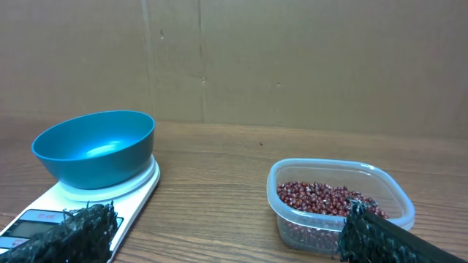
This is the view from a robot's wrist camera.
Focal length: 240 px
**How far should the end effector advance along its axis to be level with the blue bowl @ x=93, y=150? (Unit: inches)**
Around 11.4 in

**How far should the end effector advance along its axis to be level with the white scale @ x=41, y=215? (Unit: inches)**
Around 6.4 in

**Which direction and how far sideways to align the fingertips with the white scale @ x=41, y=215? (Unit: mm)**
Left 255 mm

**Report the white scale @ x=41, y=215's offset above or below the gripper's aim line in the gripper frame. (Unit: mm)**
Down 162 mm

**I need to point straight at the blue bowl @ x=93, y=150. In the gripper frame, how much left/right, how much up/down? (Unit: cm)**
Left 24.7 cm; down 13.3 cm

